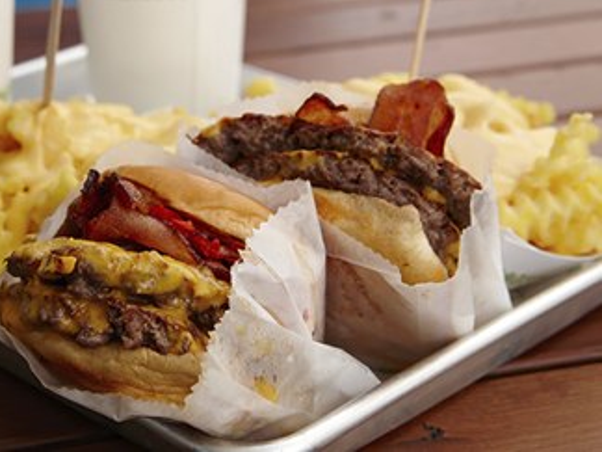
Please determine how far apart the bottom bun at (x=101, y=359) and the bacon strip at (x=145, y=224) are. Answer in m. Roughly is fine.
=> Approximately 0.06 meters.
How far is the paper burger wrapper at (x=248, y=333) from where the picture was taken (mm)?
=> Approximately 693 millimeters.
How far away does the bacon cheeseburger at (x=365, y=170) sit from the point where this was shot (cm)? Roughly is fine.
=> Approximately 75 centimeters.
